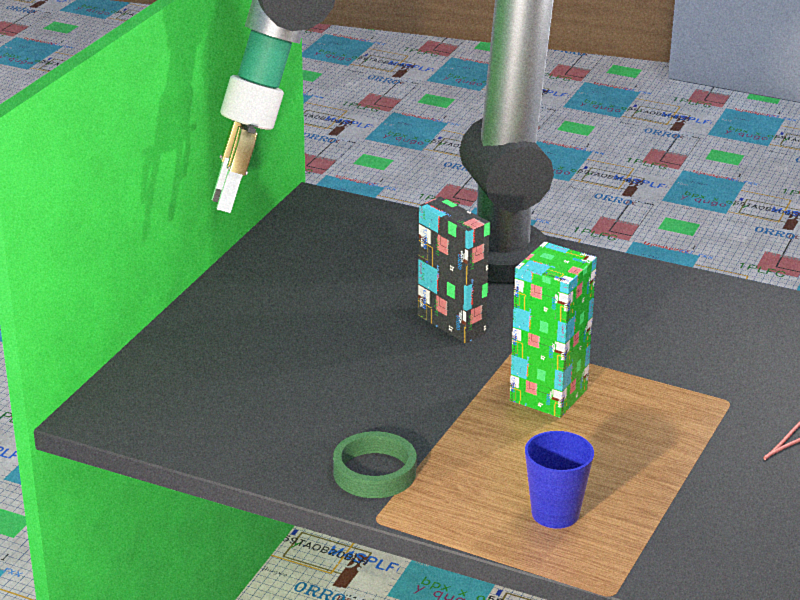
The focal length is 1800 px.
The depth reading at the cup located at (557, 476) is 191 centimetres.
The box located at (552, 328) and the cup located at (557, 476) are 23 centimetres apart.
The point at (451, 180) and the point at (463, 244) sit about 176 centimetres from each other.
